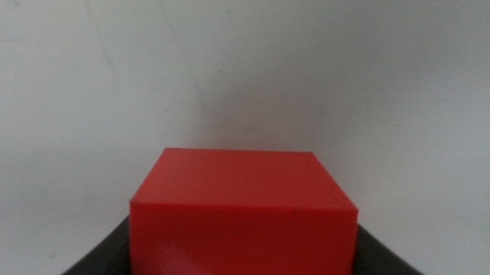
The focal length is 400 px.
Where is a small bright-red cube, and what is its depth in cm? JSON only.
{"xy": [244, 213], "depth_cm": 8.8}
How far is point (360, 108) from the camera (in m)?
0.145
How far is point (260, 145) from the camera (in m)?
0.150
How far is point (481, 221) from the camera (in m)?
0.153
